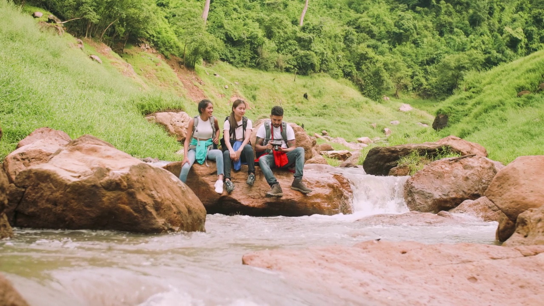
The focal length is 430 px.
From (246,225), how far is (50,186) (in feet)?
9.14

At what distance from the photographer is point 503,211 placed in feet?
18.6

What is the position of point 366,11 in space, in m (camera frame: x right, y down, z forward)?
(14.53, -21.72, 65.50)

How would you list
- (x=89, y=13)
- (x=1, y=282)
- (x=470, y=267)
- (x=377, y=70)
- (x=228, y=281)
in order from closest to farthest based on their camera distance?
(x=1, y=282) < (x=228, y=281) < (x=470, y=267) < (x=89, y=13) < (x=377, y=70)

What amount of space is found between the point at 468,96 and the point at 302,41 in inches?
1184

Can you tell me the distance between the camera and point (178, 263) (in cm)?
343

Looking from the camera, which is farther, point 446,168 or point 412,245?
point 446,168

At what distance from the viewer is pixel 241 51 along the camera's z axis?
1710 inches

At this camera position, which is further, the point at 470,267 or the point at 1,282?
the point at 470,267

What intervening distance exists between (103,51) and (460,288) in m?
27.4

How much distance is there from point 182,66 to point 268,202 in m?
29.3

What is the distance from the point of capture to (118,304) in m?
2.47

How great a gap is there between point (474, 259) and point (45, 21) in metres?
25.5

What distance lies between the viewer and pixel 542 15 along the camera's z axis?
4503 cm

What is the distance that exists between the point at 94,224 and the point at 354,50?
170ft

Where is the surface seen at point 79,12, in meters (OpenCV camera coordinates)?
(-11.68, -8.53, 25.89)

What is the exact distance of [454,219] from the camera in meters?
7.48

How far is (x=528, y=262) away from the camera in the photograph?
3.88 meters

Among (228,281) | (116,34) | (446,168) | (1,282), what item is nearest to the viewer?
(1,282)

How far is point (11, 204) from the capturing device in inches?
185

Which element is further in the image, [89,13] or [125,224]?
[89,13]

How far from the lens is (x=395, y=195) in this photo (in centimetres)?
965

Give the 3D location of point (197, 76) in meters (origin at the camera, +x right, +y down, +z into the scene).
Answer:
(-6.08, -6.26, 34.97)
